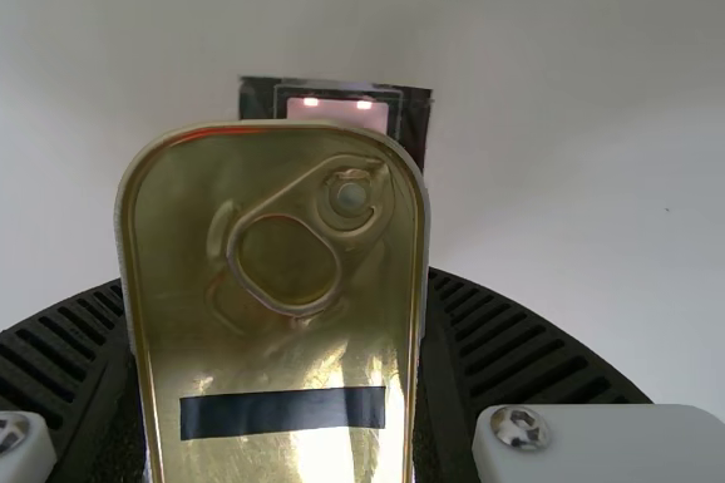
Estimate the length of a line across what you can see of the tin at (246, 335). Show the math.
Real size ≈ 5.2 cm
Edges: (129, 335), (418, 335)
Size in the image = 418 - 129 = 289 px
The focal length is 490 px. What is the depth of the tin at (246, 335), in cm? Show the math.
Depth = focal length * real size / size in the image = 490 * 5.2 / 289 = 8.8 cm
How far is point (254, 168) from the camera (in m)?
0.084
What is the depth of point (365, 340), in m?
0.091
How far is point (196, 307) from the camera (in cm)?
8.7
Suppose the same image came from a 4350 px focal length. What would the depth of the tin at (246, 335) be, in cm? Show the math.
Depth = focal length * real size / size in the image = 4350 * 5.2 / 289 = 78.3 cm
